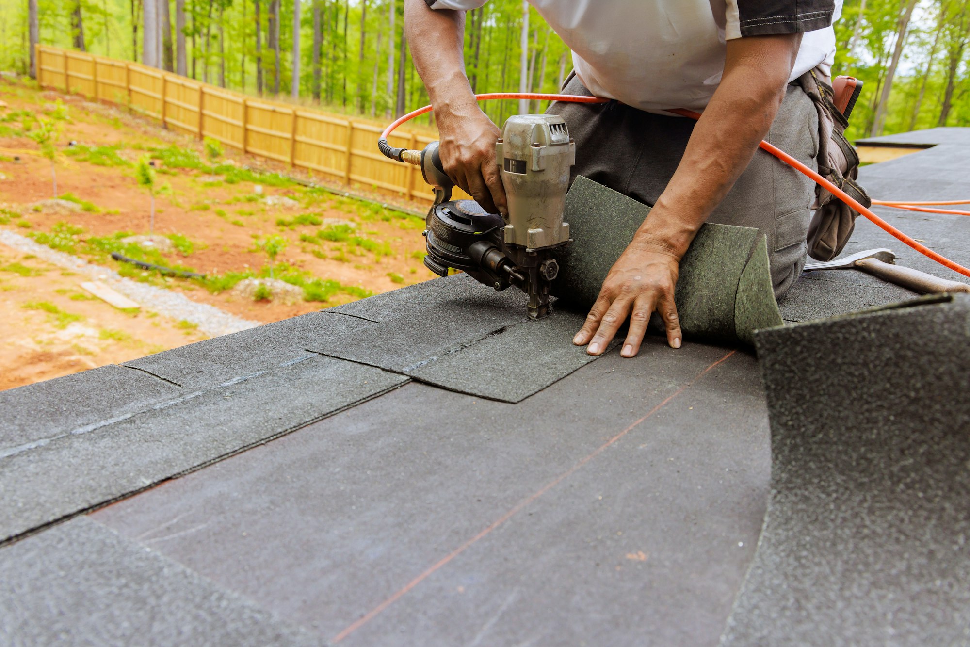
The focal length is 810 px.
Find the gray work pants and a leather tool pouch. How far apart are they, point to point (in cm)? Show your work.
Gray work pants: at (662, 146), depth ≈ 110.8 cm
Leather tool pouch: at (833, 170), depth ≈ 115.2 cm
Offset in the image plane ≈ 25.4 cm
Depth offset = 115.2 - 110.8 = 4.4 cm
Distance = sqrt(offset in the image plane^2 + depth offset^2) = sqrt(25.4^2 + 4.4^2) = 25.8 cm
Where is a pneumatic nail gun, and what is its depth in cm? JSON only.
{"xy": [525, 219], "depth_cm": 98.6}
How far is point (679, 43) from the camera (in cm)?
96.8
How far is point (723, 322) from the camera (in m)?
0.94
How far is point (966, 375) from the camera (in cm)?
57.2
